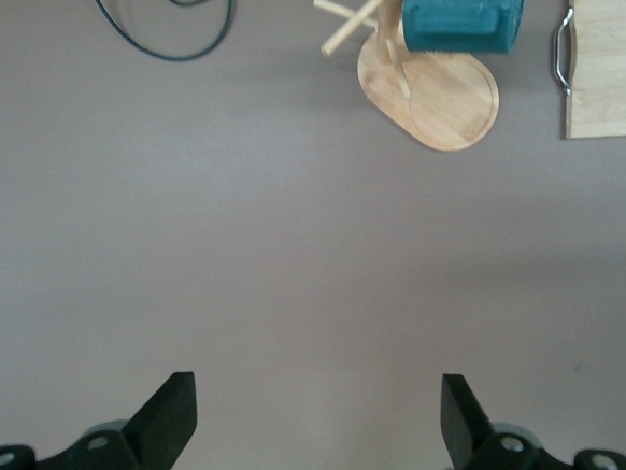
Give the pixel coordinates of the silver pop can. The camera can't see the silver pop can from here.
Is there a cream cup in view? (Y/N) N
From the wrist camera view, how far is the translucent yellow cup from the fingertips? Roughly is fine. The camera can't see the translucent yellow cup from here.
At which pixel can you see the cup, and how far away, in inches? (465, 10), 14 in
